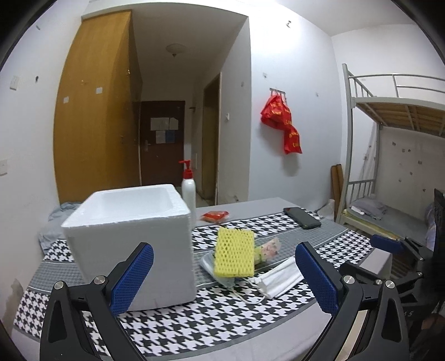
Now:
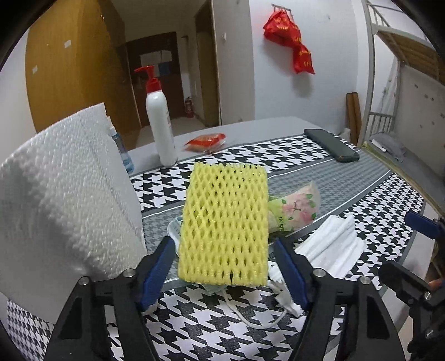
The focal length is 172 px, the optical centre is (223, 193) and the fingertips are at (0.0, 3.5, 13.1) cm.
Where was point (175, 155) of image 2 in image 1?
[195, 223]
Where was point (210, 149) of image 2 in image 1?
[219, 221]
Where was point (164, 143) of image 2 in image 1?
[192, 216]
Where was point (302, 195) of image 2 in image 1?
[270, 243]
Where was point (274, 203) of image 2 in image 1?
[257, 248]
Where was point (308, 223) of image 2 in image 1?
[274, 257]
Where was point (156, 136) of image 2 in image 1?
[189, 211]
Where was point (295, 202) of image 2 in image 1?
[267, 246]
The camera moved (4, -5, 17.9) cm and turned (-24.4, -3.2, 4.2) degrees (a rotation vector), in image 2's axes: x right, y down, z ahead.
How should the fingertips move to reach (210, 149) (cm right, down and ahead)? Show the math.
Match in image 1: (219, 221)
Lens distortion: small
Without the rotation = (219, 221) rotated by (24.4, 3.2, -4.2) degrees = (228, 146)
Parallax in x = 228 - 210 = 18 px
Pixels from centre = 228 - 223 = 5 px
Depth = (focal length · move right - pixels from centre · move ahead) / parallax = (172 · 4 - 5 · 17.9) / 18 = (688 - 89.5) / 18 = 598.5 / 18 = 33.2 cm
Right of the camera = (x - centre x) · depth / focal length = (210 - 223) · 33.2 / 172 = -2.5 cm
Down from the camera = (y - centre y) · depth / focal length = (149 - 193) · 33.2 / 172 = -8.5 cm
Offset = (right, down, depth) - fingertips = (-2.5, -8.5, 33.2) - (0.0, 3.5, 13.1) = (-2.5, -12.0, 20.1) cm
Would the fingertips close on that exact spot? no
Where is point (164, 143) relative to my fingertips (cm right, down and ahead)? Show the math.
Match in image 1: (192, 216)
Lens distortion: too large to triangulate
Depth ≈ 29.0 cm
Right of the camera ≈ -10.9 cm
Down from the camera ≈ -9.1 cm
Offset = (right, down, depth) - fingertips = (-10.9, -9.1, 29.0) - (0.0, 3.5, 13.1) = (-10.9, -12.6, 15.9) cm
Would the fingertips close on that exact spot? no
